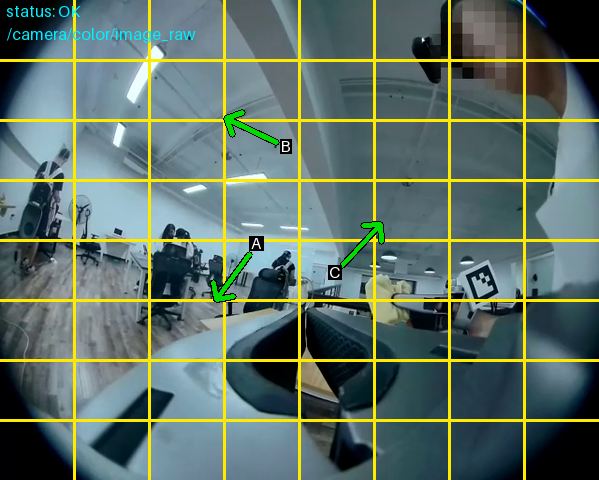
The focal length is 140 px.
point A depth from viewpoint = 3.26 metres
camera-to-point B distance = 1.88 metres
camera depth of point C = 4.78 metres
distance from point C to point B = 5.36 metres
